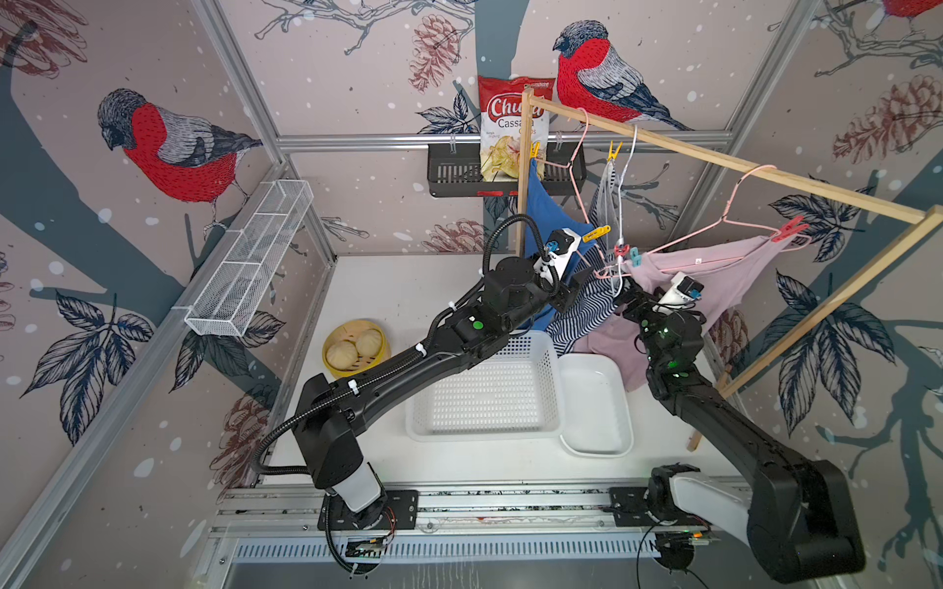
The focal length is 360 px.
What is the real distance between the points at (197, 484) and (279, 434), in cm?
54.2
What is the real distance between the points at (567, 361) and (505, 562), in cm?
43.9
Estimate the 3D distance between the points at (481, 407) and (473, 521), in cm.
23.8
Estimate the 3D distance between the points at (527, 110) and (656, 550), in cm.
90.4
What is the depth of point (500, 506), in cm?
76.2
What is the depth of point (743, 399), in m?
0.951
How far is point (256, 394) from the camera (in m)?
0.884
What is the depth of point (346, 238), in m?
1.230
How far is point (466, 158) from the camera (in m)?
0.939
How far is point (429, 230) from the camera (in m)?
1.228
